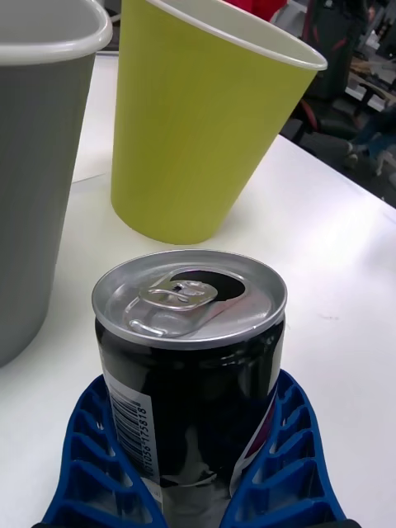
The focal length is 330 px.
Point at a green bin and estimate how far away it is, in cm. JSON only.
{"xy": [199, 124], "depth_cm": 28.3}
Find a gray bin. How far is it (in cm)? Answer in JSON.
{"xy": [34, 166], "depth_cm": 13.7}
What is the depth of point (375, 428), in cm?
31.2
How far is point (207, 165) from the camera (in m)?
0.318
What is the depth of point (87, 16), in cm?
16.7
